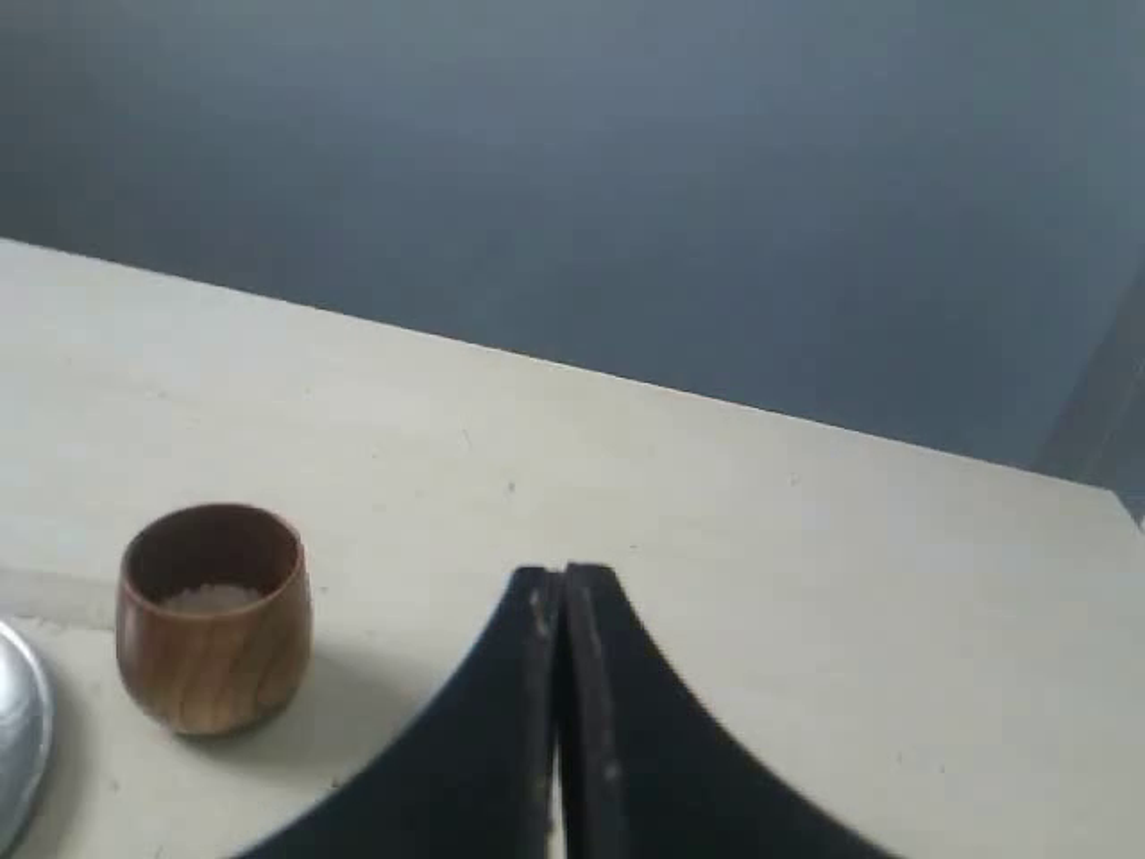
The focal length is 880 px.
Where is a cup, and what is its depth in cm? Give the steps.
Position in the image: (212, 670)
Opposite edges: (213, 505), (213, 734)
Size in the image = 734 - 505 = 229 px
Real size: about 9.0 cm
Distance from the camera = focal length * real size / size in the image = 880 * 9.0 / 229 = 34.6 cm
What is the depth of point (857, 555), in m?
0.56
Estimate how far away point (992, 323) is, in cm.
91.2
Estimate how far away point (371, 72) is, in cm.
85.2
